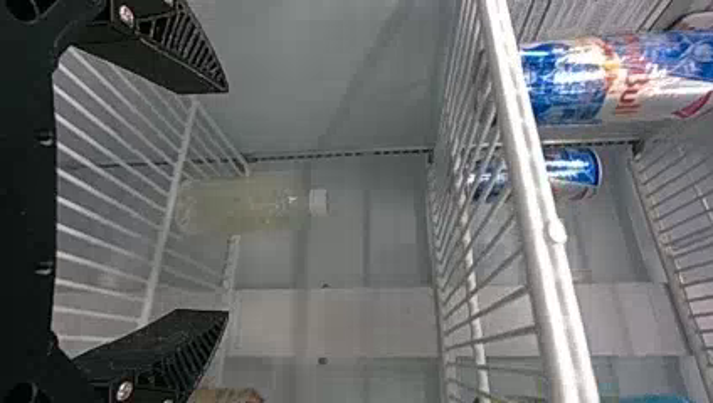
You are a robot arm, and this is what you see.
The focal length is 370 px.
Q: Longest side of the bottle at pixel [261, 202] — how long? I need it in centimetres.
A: Measured end to end, the bottle at pixel [261, 202] is approximately 15.3 centimeters.
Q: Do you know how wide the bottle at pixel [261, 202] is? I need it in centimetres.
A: In reality, the bottle at pixel [261, 202] is 5.6 centimeters wide.
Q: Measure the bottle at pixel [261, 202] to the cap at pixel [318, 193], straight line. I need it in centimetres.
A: Taking depth into account, the bottle at pixel [261, 202] and the cap at pixel [318, 193] are 5.7 centimeters apart.
